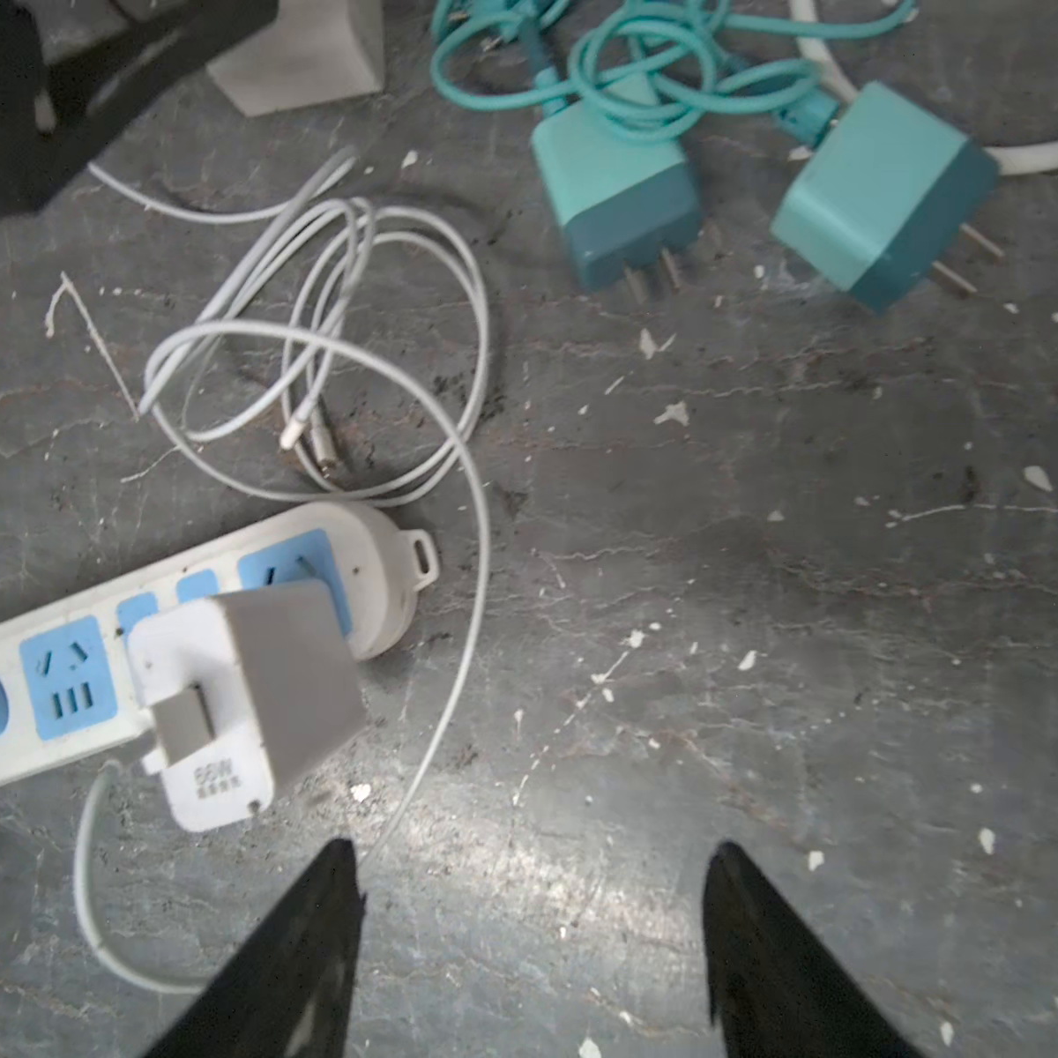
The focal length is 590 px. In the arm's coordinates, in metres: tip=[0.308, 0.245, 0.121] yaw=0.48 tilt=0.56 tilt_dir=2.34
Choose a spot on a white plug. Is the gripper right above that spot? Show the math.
White plug: pixel (244, 670)
Where the gripper would land: (587, 705)
Error right in the image ≈ -0.074 m
Error up in the image ≈ 0.022 m
Image right, in the arm's axes = (cos(yaw), sin(yaw)) = (cos(0.48), sin(0.48)) = (0.887, 0.462)
Image up, in the arm's axes = (-sin(yaw), cos(yaw)) = (-0.462, 0.887)
Move = error right × image right + error up × image up = -0.074 × (0.887, 0.462) + 0.022 × (-0.462, 0.887) = (-0.076, -0.015) m
Target = tip + move = (0.308, 0.245) + (-0.076, -0.015) = (0.232, 0.230) m
Distance to move = √((-0.076)² + (-0.015)²) = 0.077 m
Lined up (within 0.02 m)? 0.077 ≥ 0.02, so no
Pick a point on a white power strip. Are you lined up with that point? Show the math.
White power strip: pixel (20, 699)
Where the gripper would land: (587, 705)
Error right in the image ≈ -0.198 m
Error up in the image ≈ 0.003 m
Image right, in the arm's axes = (cos(yaw), sin(yaw)) = (cos(0.48), sin(0.48)) = (0.887, 0.462)
Image up, in the arm's axes = (-sin(yaw), cos(yaw)) = (-0.462, 0.887)
Move = error right × image right + error up × image up = -0.198 × (0.887, 0.462) + 0.003 × (-0.462, 0.887) = (-0.177, -0.089) m
Target = tip + move = (0.308, 0.245) + (-0.177, -0.089) = (0.131, 0.156) m
Distance to move = √((-0.177)² + (-0.089)²) = 0.198 m
Lined up (within 0.02 m)? 0.198 ≥ 0.02, so no
